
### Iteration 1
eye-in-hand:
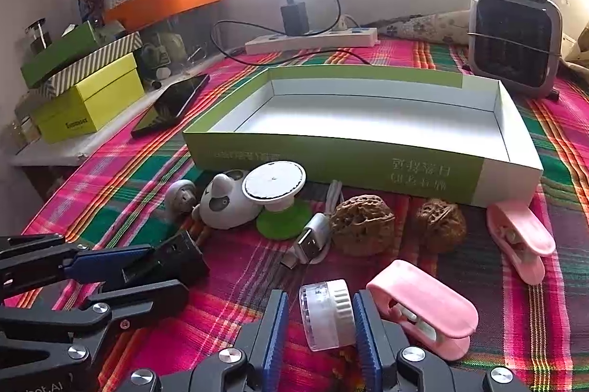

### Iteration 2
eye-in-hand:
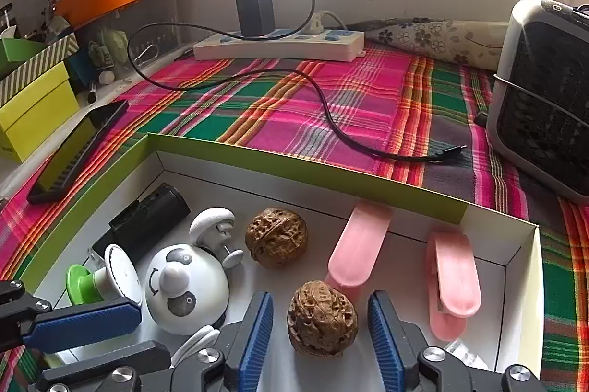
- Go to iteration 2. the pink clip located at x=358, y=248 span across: 1.8 centimetres.
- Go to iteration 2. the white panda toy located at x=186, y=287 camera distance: 11.7 centimetres.
